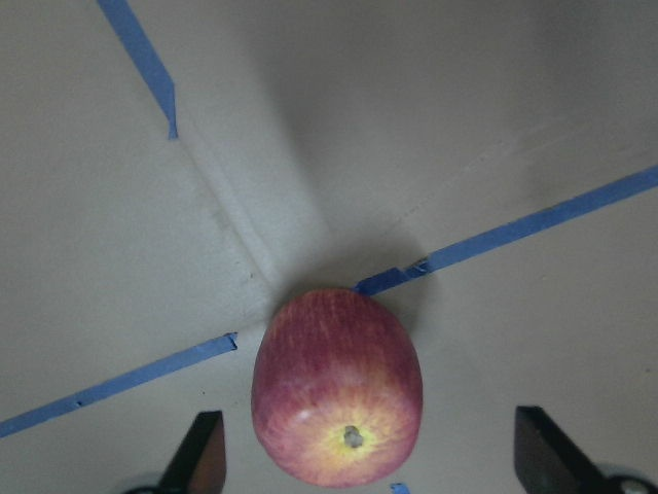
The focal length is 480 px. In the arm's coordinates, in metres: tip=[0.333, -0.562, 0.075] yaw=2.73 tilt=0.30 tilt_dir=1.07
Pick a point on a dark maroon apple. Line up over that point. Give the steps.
Dark maroon apple: at (336, 390)
Spot straight below the gripper: (364, 381)
Error right in the image ≈ -0.010 m
Error up in the image ≈ -0.002 m
Image right, in the arm's axes = (cos(yaw), sin(yaw)) = (cos(2.73), sin(2.73)) = (-0.916, 0.400)
Image up, in the arm's axes = (-sin(yaw), cos(yaw)) = (-0.400, -0.916)
Move = error right · image right + error up · image up = -0.010 · (-0.916, 0.400) + (-0.002) · (-0.400, -0.916) = (0.010, -0.002) m
Goal = tip + move = (0.333, -0.562) + (0.010, -0.002) = (0.343, -0.564) m
Distance to move = √(0.010² + (-0.002)²) = 0.010 m
Lined up to begin with (within 0.02 m)? 0.010 < 0.02, so yes
